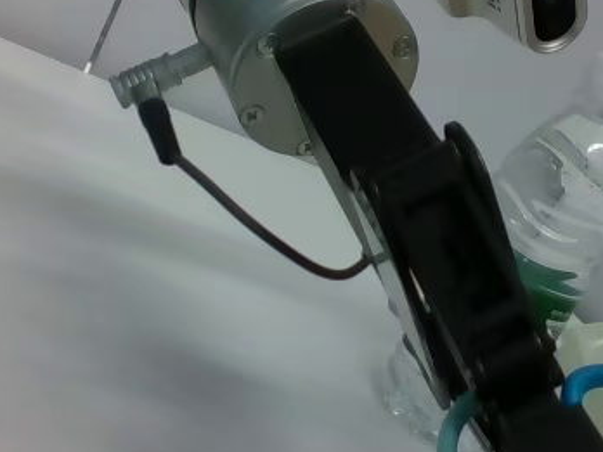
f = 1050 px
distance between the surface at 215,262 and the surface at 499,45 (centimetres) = 42.5
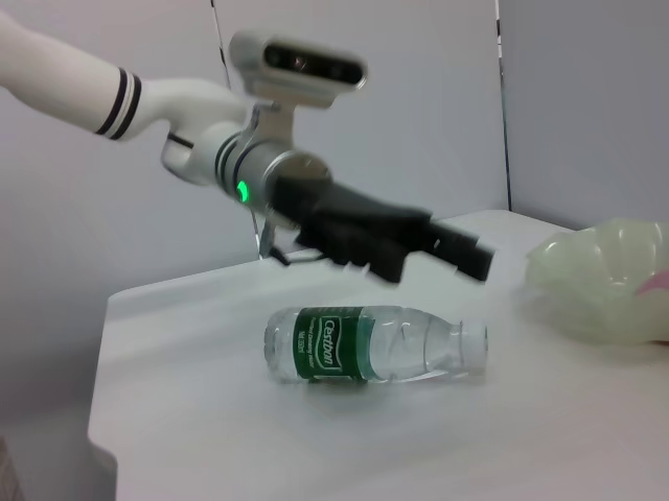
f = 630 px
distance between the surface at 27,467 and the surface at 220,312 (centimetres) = 43.9
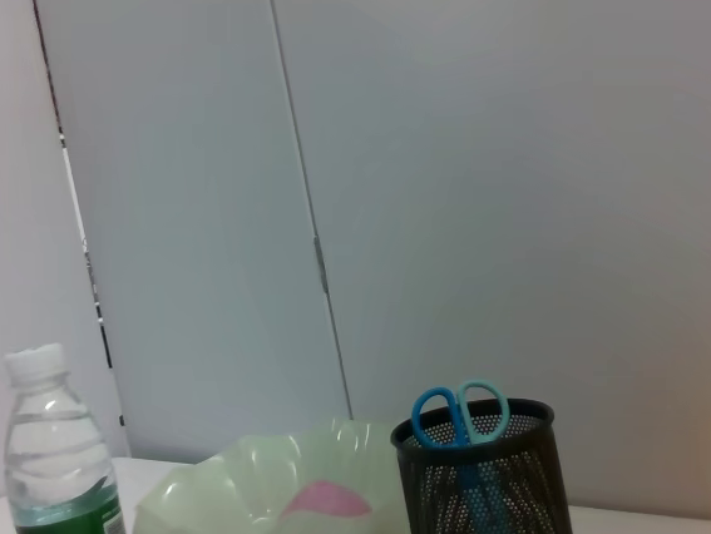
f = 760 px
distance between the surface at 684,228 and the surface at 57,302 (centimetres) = 70.8
